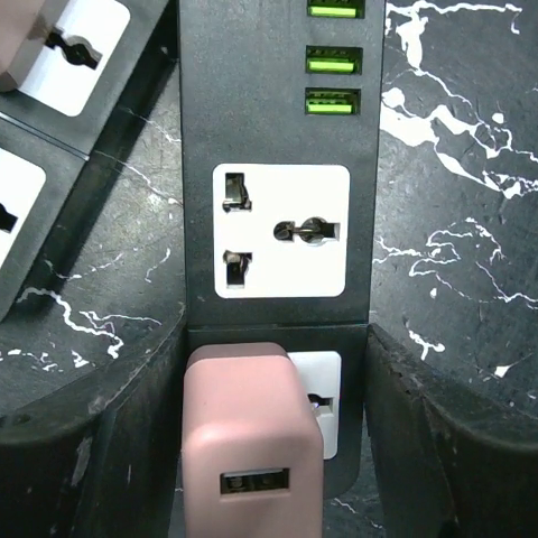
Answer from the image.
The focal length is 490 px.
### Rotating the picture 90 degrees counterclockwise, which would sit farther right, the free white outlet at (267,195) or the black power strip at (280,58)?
The free white outlet

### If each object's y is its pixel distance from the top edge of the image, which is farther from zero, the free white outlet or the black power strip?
The free white outlet

